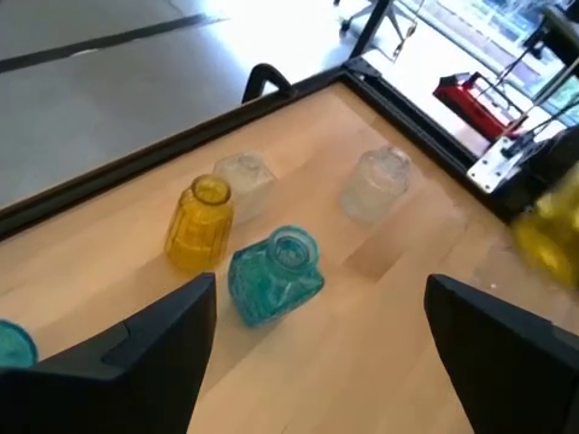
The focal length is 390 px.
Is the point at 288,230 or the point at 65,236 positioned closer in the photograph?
the point at 288,230

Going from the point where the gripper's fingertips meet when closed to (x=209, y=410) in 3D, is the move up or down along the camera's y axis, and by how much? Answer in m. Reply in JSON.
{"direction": "down", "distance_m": 0.157}

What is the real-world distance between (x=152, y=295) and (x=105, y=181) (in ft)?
0.474

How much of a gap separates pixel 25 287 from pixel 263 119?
38.6cm

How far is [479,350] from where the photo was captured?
8.1cm

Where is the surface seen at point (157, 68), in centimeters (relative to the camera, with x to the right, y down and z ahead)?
(-66.6, -75.0, 195.8)

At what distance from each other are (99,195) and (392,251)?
0.378 meters

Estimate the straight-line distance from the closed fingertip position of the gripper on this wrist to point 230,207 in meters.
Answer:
0.277

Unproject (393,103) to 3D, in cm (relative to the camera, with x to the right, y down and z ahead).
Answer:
(19.9, -21.8, 75.0)

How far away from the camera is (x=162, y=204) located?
1.504 feet

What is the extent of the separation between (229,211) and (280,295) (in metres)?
0.097

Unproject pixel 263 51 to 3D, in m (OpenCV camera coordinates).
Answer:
(-0.158, -1.009, 2.378)

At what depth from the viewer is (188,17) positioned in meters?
2.309

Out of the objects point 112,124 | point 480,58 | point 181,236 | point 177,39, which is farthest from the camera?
point 480,58

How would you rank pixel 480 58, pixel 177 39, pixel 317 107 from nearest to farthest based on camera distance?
pixel 317 107 < pixel 177 39 < pixel 480 58

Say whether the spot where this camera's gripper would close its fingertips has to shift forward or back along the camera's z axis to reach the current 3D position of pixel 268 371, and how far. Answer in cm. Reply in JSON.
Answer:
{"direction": "forward", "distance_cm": 28.2}

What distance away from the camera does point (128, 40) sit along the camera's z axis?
2.000m

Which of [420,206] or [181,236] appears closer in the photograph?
[181,236]

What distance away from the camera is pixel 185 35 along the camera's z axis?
2.199 m

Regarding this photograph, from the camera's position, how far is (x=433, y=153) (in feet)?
2.256

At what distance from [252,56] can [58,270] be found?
7.149 feet

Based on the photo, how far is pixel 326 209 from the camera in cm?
54.2

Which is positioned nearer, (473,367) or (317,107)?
(473,367)

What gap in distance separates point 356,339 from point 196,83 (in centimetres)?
184.0

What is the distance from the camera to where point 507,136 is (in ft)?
2.562

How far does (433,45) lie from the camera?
124.18 inches

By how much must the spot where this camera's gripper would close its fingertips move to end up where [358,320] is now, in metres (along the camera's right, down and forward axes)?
(0.073, 0.102, 0.351)
